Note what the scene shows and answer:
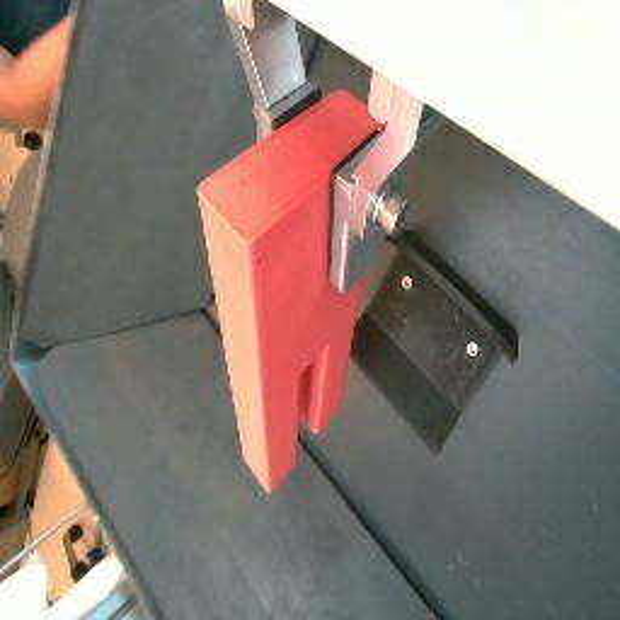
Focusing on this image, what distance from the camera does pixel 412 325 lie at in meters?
0.374

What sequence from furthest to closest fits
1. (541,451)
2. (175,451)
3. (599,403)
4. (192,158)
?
1. (175,451)
2. (192,158)
3. (541,451)
4. (599,403)

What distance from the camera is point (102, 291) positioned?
1.552 feet

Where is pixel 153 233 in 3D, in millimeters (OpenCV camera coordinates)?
(-178, -68, 450)

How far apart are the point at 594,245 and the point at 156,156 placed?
422 millimetres

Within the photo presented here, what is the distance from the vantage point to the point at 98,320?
490 mm

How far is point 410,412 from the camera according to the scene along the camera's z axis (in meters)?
0.358

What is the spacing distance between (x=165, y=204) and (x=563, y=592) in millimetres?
498

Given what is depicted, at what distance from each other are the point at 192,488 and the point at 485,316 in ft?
1.117

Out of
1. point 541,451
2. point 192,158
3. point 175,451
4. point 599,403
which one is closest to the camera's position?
point 599,403

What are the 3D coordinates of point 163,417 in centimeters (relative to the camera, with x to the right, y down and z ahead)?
(-17.1, 9.9, 46.3)

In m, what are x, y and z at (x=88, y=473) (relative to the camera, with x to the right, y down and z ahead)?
(-0.252, 0.144, 0.440)

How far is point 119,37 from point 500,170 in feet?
1.206

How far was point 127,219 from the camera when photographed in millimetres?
438

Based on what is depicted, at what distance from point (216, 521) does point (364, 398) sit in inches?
7.72

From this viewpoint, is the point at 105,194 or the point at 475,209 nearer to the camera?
the point at 475,209

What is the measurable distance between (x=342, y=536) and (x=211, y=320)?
10.27 inches

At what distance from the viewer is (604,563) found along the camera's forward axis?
1.065 feet

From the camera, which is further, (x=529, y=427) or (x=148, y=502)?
(x=148, y=502)

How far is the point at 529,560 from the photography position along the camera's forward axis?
1.160ft

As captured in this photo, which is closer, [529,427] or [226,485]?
[529,427]

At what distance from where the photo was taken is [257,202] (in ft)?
0.355

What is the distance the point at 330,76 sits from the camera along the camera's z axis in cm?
39.2
